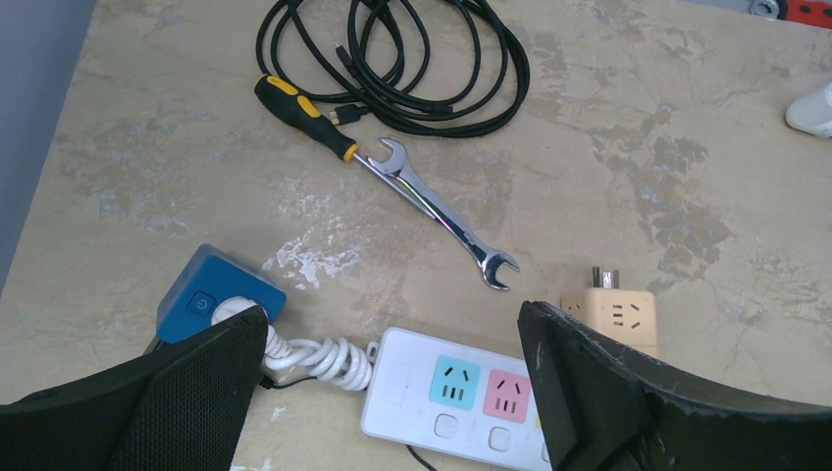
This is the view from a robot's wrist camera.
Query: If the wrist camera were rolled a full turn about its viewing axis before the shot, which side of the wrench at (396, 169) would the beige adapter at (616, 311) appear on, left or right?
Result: right
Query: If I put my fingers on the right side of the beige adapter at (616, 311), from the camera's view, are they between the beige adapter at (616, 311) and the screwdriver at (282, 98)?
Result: no
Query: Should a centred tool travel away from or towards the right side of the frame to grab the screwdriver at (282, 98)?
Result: away from
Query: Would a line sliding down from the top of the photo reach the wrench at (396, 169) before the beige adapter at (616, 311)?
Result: yes
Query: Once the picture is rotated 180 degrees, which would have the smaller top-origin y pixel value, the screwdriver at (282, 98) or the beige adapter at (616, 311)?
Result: the beige adapter
